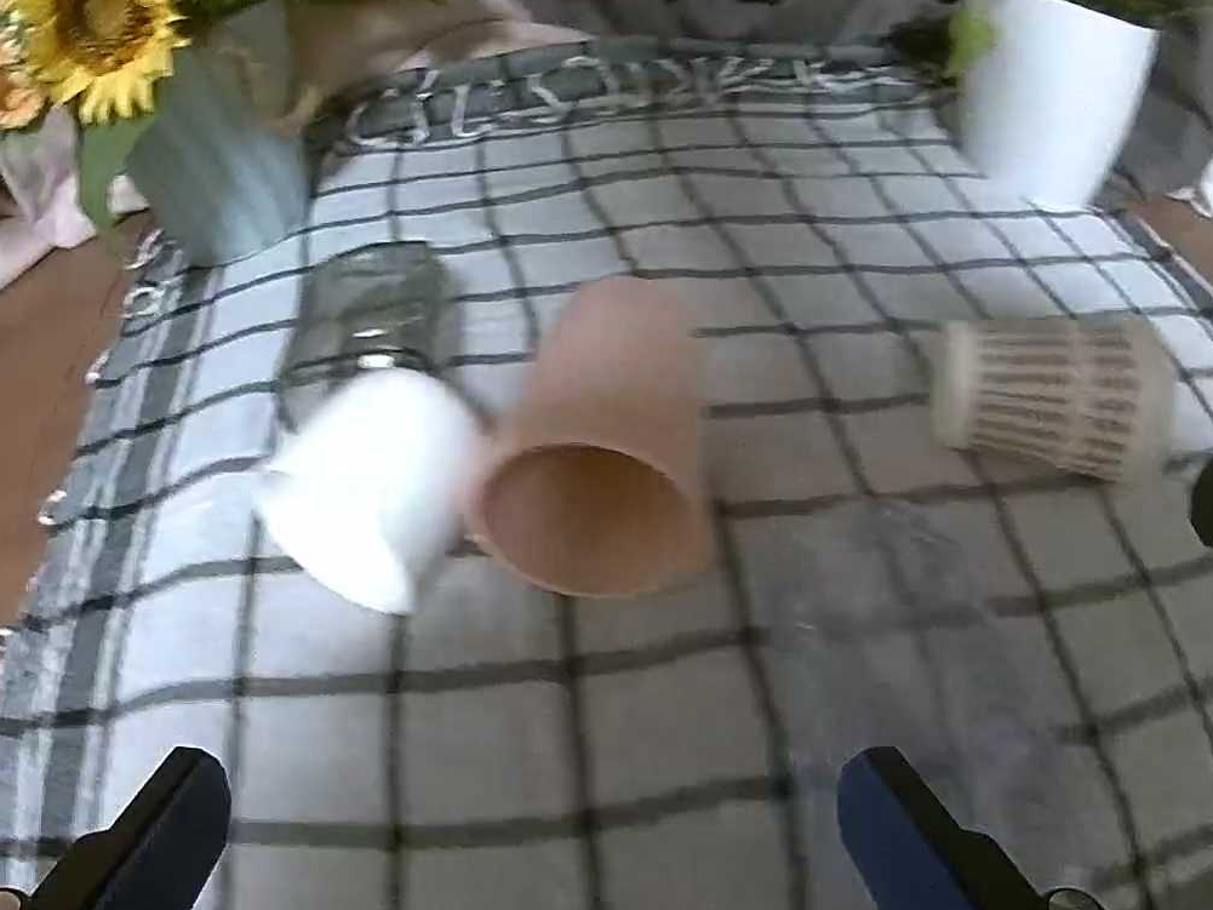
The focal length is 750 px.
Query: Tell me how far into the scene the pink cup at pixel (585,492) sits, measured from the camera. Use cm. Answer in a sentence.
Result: It's roughly 24.8cm from the lens.
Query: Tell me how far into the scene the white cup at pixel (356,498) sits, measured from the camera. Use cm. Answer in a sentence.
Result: It's roughly 21.3cm from the lens.
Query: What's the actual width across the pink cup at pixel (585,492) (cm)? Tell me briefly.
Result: About 6.4cm, judging by the image.
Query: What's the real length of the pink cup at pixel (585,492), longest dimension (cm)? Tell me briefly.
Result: Roughly 10.9cm at its longest.
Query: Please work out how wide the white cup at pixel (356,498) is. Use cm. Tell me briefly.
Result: 6.0cm, roughly.
